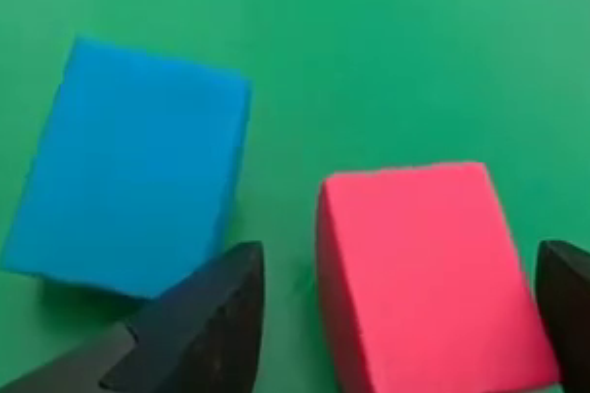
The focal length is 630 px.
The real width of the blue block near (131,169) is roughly 1.2 in.
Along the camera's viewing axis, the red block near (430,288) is 3.7 in out.
